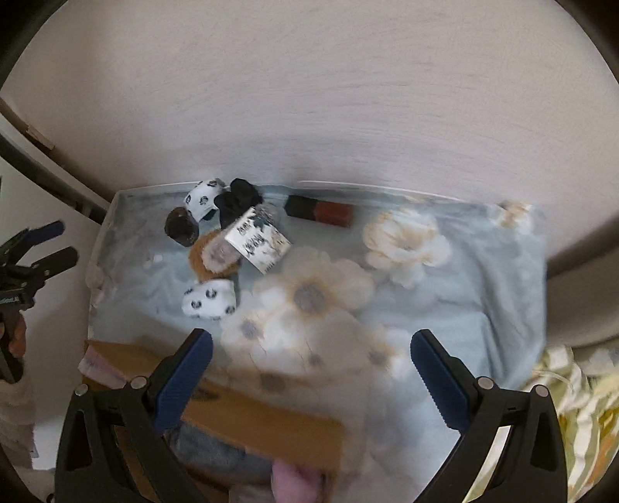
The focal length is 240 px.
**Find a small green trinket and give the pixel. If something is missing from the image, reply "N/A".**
N/A

**Range to the open cardboard box at (x=252, y=418)? If something is missing from the image, reply "N/A".**
173 mm.

